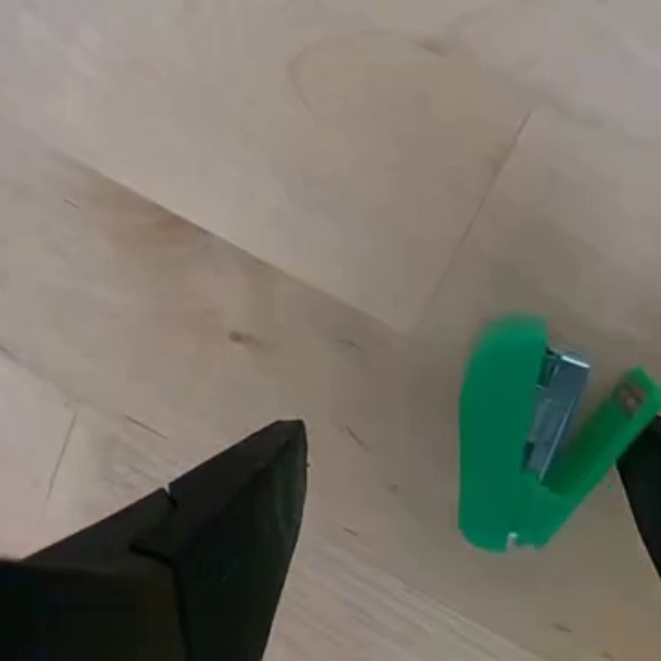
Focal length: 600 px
Operator: How far across, left or right, is the small green stapler at (522, 450) from the jaws? No need to be exact. Reply in plain English.
Robot: 0.01 m right, approximately.
